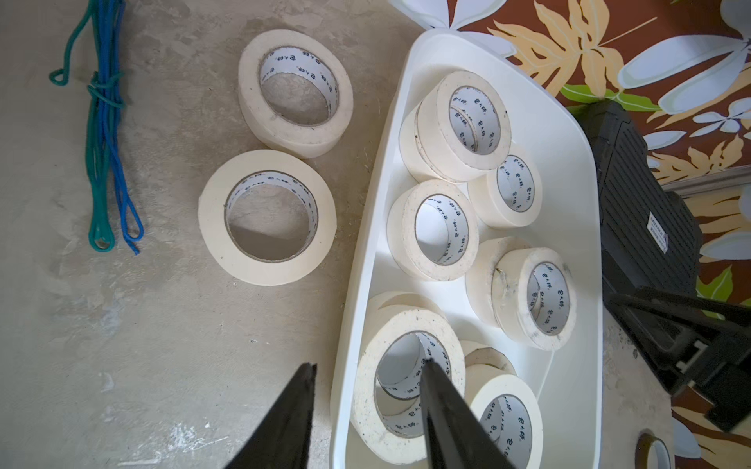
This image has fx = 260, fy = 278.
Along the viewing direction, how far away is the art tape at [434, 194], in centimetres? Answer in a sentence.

From the lens, the art tape at [434, 194] is about 31.5 cm away.

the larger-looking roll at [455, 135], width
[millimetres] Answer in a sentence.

The span of the larger-looking roll at [455, 135] from edge to edge is 140 mm.

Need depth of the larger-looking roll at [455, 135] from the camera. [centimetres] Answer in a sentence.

The z-distance from the camera to the larger-looking roll at [455, 135] is 29.2 cm.

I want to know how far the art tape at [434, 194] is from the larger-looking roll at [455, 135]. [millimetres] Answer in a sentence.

The real-world distance between the art tape at [434, 194] and the larger-looking roll at [455, 135] is approximately 65 mm.

